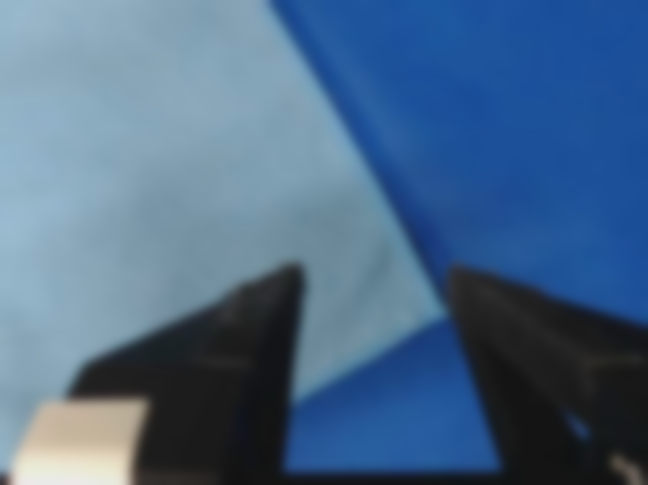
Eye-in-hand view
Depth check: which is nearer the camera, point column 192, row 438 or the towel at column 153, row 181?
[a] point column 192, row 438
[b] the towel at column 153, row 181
a

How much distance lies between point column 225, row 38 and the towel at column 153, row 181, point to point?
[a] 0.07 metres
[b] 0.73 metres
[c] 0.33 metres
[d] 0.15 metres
a

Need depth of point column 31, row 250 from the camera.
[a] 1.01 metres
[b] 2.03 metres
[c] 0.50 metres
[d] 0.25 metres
d

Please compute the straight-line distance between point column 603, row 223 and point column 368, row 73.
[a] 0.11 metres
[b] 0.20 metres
a

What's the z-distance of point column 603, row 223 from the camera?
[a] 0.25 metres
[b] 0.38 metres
a

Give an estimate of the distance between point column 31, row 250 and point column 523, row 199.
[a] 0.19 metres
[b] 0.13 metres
a

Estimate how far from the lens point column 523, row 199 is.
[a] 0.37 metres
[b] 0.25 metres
b

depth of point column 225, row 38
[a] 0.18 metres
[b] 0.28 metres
b

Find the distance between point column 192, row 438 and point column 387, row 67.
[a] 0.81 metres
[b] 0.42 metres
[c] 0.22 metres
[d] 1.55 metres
c

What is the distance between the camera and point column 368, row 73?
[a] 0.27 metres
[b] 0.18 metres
a

